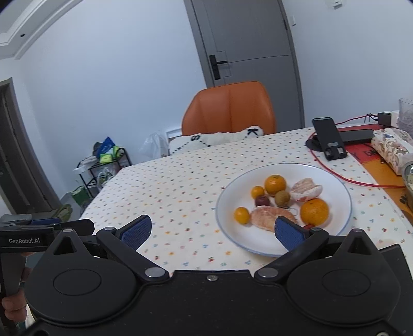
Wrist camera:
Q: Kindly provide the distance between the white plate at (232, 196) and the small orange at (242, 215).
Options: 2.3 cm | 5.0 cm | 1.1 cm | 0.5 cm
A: 5.0 cm
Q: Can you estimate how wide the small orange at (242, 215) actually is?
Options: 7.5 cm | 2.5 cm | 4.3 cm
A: 2.5 cm
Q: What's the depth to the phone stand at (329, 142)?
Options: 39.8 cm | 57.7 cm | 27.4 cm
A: 39.8 cm
